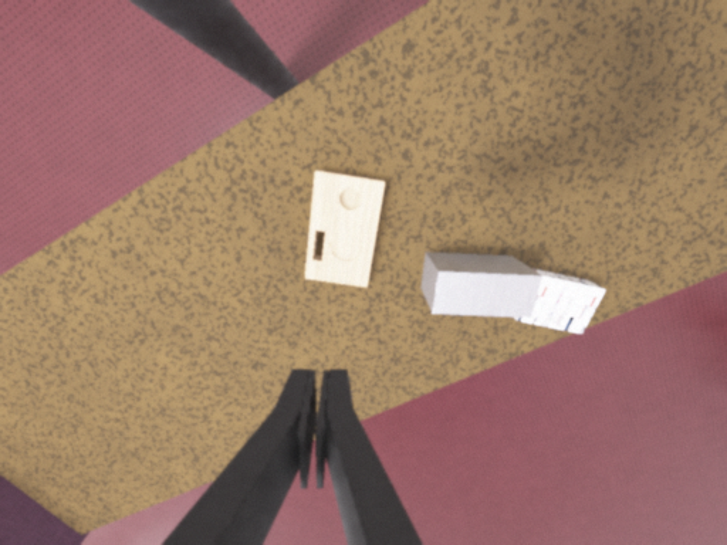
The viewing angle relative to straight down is 20°.
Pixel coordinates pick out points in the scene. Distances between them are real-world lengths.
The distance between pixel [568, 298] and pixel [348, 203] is 13.2 inches.
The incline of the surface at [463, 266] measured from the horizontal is 89°.
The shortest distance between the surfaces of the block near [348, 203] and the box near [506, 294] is 3.0 inches.
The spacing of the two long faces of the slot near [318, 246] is 0.5 inches.
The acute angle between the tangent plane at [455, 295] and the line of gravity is 90°.
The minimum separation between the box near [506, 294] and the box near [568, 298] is 0.7 inches.
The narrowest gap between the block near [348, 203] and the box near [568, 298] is 8.8 inches.
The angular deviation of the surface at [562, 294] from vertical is 90°.
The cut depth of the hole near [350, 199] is 0.3 inches.
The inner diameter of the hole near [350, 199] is 1.1 inches.
